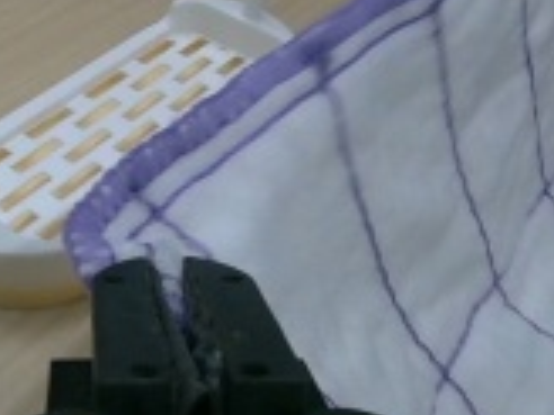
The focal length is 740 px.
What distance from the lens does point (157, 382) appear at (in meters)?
0.075

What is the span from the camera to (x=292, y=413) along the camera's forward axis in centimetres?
7.8

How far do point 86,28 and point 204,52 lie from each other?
5.8 centimetres

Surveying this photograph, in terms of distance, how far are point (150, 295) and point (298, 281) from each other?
0.077m

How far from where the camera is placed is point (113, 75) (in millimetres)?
277

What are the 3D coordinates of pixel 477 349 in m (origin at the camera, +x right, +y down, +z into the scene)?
(0.054, 0.040, 0.219)

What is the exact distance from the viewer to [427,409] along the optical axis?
7.79 inches

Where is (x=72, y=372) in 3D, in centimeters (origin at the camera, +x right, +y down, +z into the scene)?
(-2.5, 2.0, 8.6)

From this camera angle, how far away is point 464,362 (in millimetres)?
215

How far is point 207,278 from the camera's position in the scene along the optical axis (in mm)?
104

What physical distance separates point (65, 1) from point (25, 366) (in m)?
0.198

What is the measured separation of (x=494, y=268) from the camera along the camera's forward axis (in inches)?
9.36

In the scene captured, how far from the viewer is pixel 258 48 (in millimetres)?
299

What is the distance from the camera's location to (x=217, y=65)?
0.972 feet

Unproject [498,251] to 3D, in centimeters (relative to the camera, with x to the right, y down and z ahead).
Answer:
(6.4, 1.4, 23.9)
